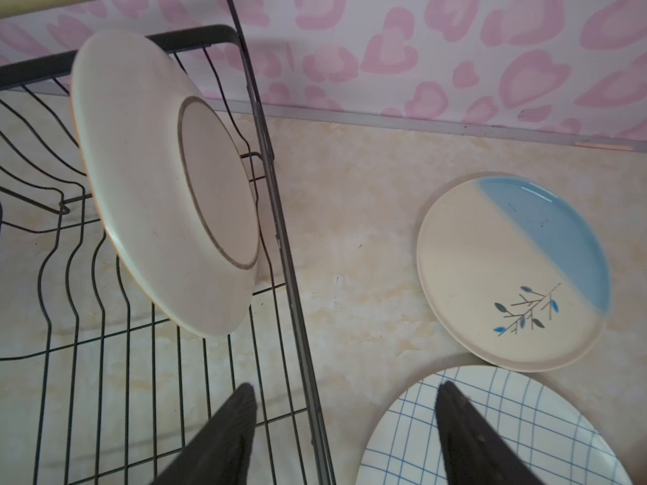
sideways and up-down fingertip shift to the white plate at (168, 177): 3.9 inches left / 1.9 inches up
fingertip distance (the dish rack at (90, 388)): 13.6 inches
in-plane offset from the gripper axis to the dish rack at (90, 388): 10.5 inches left / 6.7 inches down
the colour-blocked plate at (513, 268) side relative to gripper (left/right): right
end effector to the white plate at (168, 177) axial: 3.7 inches
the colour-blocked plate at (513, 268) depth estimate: 12.1 inches
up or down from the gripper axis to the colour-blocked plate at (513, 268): down
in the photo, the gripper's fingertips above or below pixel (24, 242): below
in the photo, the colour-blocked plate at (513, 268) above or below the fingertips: above
